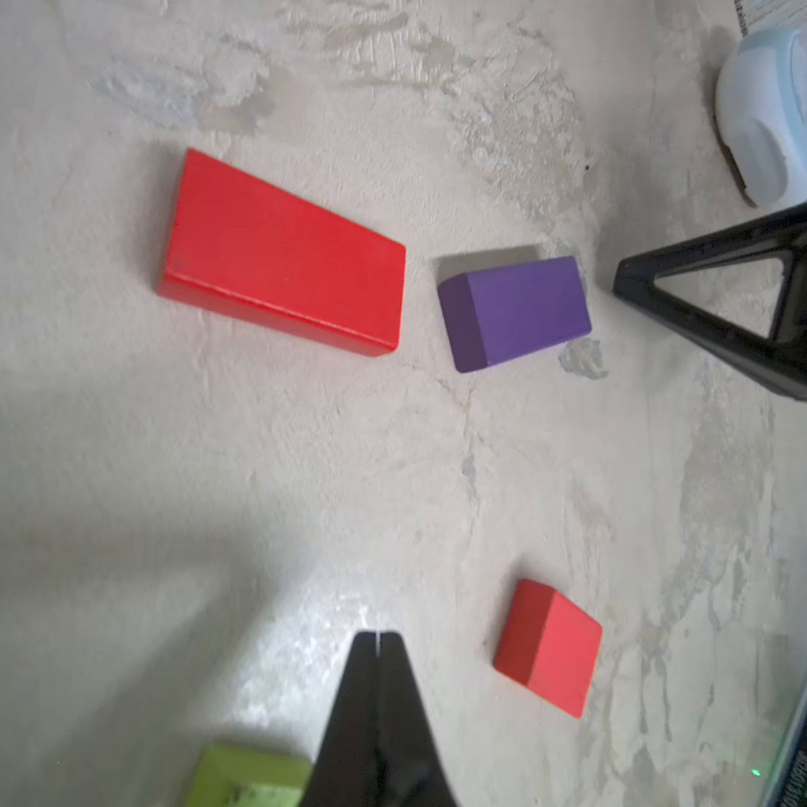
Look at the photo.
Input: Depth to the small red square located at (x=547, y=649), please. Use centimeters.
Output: Around 14.7 cm.
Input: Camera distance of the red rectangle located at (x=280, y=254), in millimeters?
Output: Around 105 mm.
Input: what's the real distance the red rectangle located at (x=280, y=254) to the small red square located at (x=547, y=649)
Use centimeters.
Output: Around 13.7 cm.
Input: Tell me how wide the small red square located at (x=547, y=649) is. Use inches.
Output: Around 1.4 in.
